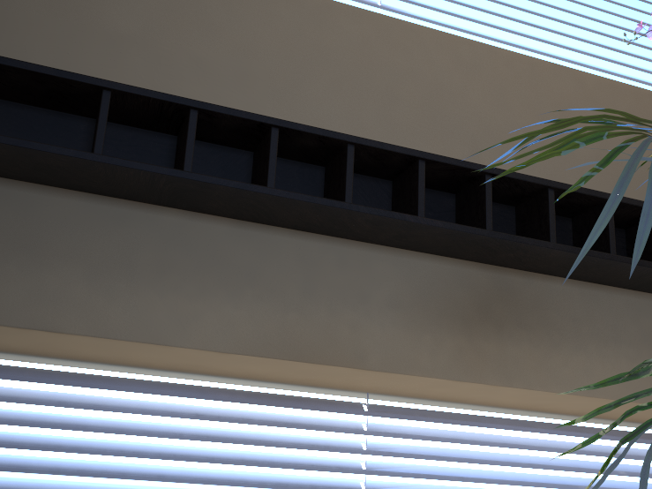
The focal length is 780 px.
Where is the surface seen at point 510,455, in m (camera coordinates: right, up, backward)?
(0.63, -0.72, -2.64)

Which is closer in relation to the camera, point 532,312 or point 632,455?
point 532,312

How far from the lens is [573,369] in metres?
2.37

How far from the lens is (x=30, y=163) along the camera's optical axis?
1838 mm

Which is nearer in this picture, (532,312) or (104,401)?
(104,401)

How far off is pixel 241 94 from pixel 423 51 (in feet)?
2.13

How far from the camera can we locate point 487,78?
2.59 meters

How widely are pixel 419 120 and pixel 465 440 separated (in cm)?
105

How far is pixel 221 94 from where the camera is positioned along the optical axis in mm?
2212

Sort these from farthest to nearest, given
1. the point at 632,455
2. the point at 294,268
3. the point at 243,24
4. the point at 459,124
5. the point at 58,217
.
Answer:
1. the point at 632,455
2. the point at 459,124
3. the point at 243,24
4. the point at 294,268
5. the point at 58,217

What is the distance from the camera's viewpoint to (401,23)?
8.29 feet

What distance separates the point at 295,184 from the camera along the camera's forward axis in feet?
7.15

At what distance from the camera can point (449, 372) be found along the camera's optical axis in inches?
87.2

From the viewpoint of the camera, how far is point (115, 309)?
6.33ft

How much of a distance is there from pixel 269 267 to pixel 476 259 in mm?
640

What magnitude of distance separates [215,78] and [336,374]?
0.90 metres

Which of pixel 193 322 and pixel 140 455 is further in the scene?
pixel 140 455

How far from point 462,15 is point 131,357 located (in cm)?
190

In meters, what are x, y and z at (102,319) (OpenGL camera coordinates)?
(-0.55, -0.19, -1.91)

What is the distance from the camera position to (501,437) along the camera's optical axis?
2640mm

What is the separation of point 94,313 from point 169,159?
0.45m

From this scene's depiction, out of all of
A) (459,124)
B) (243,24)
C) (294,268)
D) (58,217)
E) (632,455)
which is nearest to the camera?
(58,217)

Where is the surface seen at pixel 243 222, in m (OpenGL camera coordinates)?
(-0.22, 0.06, -2.12)
